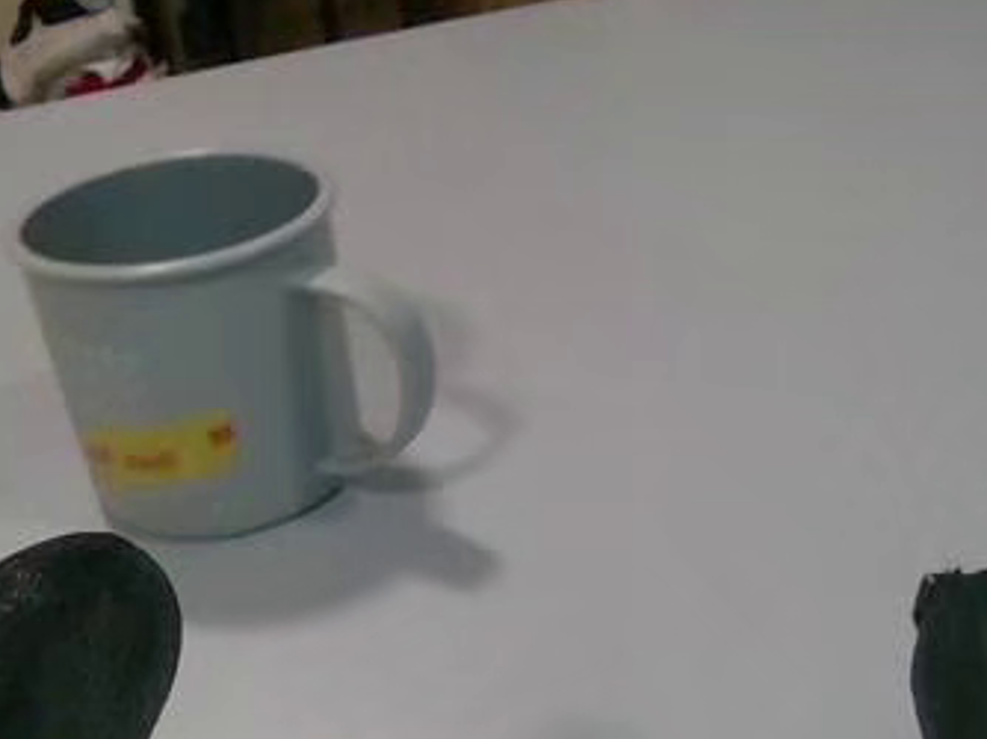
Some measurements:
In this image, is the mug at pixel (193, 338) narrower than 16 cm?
Yes.
